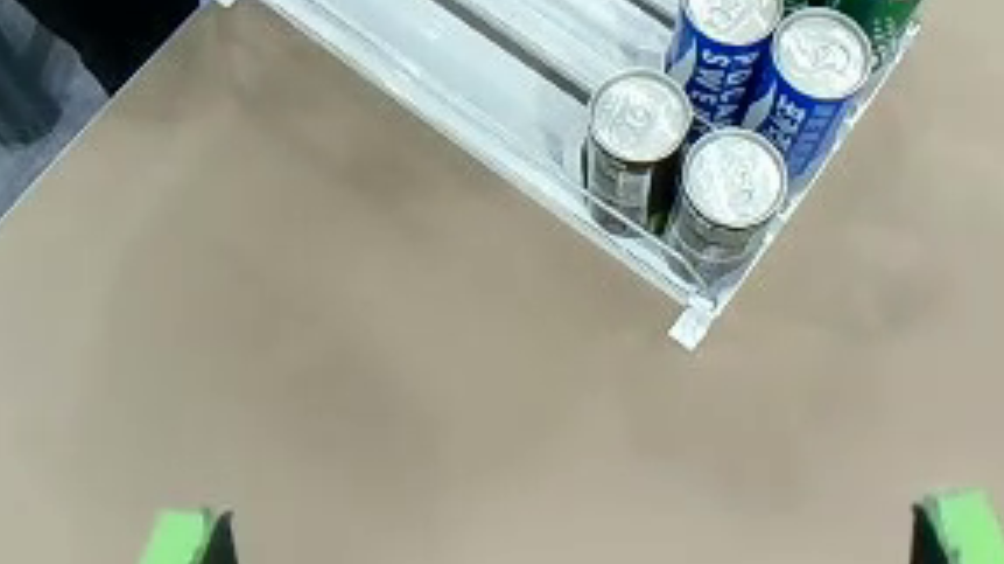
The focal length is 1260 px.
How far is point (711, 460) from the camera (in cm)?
68.2
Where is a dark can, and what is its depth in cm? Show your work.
Pixel: (638, 113)
Endpoints: (590, 135), (678, 157)
Apparent size = √((678 - 590)² + (157 - 135)²) = 91 px
Physical size ≈ 4.5 cm
Distance from the camera = focal length · physical size / apparent size = 1260 · 4.5 / 91 = 62.3 cm
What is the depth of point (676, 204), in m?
0.645
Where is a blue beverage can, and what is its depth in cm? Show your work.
Pixel: (732, 1)
Endpoints: (680, 25), (763, 54)
Apparent size = √((763 - 680)² + (54 - 25)²) = 88 px
Physical size ≈ 4.4 cm
Distance from the camera = focal length · physical size / apparent size = 1260 · 4.4 / 88 = 63.0 cm
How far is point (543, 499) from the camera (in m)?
0.669
